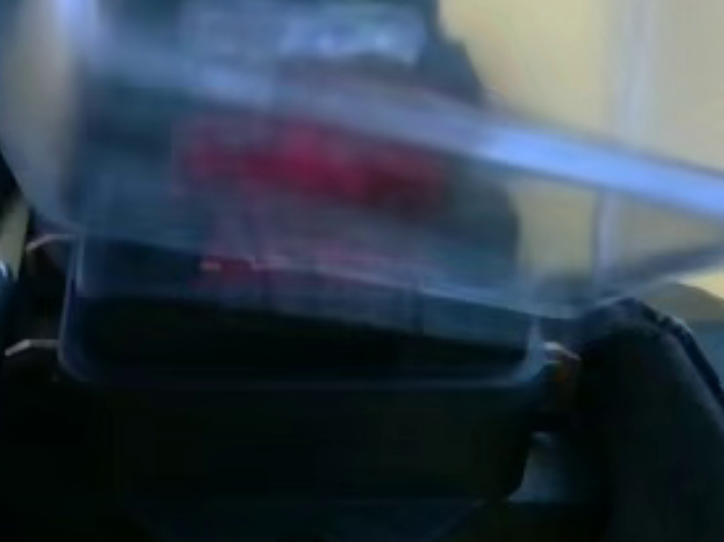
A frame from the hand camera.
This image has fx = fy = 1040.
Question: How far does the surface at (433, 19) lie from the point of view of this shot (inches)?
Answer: 3.6

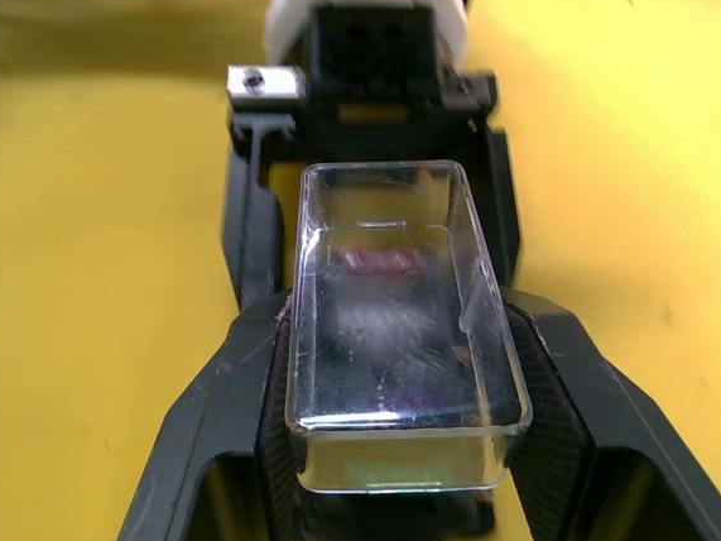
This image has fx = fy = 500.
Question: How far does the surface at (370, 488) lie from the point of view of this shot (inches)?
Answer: 3.1

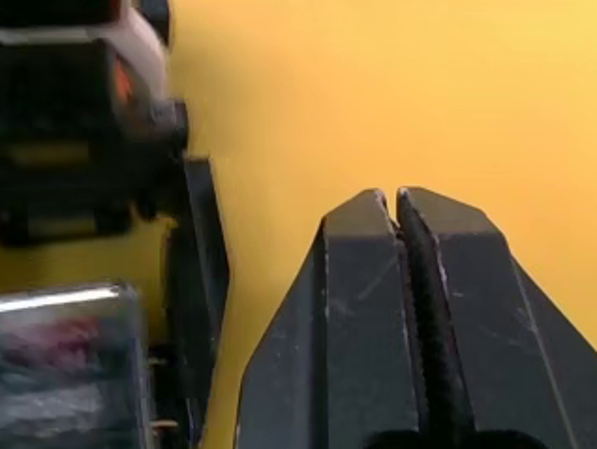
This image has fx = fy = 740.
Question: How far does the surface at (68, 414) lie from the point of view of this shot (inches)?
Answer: 5.8

